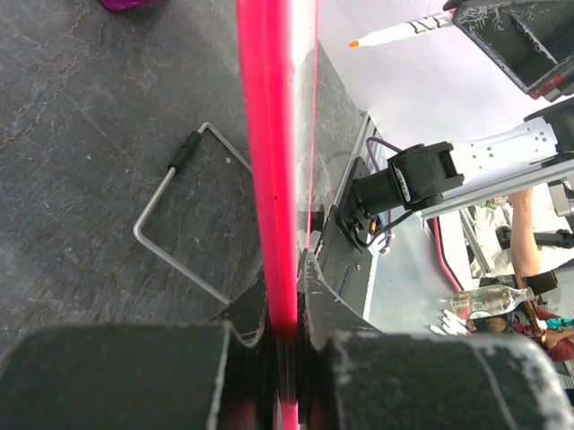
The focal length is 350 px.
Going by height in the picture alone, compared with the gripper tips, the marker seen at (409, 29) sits higher.
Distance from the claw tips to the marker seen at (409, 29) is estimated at 18.8cm.
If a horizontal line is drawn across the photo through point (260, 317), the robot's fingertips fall above it.
